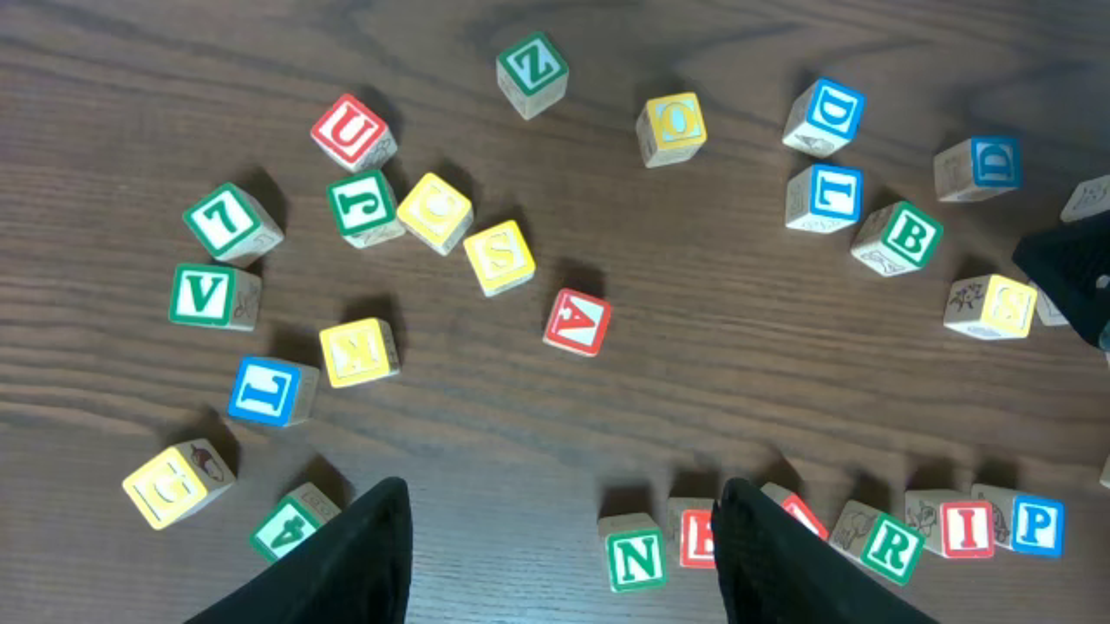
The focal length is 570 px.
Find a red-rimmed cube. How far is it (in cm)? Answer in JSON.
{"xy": [576, 321], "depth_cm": 29.8}
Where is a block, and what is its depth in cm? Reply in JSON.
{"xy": [182, 479], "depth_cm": 27.4}
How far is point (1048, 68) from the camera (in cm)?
37.1
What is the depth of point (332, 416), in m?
0.31
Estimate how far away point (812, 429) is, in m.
0.33
